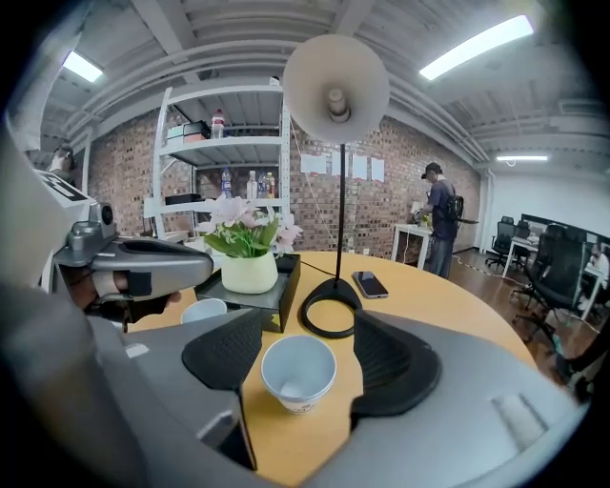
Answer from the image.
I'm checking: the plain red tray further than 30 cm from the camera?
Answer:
I can't tell, because I don't see any plain red tray.
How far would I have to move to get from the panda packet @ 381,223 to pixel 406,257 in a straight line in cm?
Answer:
I'd need a view that shows the panda packet, and this one doesn't.
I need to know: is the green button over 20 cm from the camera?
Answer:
I don't see the green button anywhere in the frame.
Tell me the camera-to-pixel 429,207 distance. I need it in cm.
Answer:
Around 128.3 cm
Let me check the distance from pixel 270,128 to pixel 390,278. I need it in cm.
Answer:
Around 165.8 cm
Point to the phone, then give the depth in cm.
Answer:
368,284, 40.6 cm
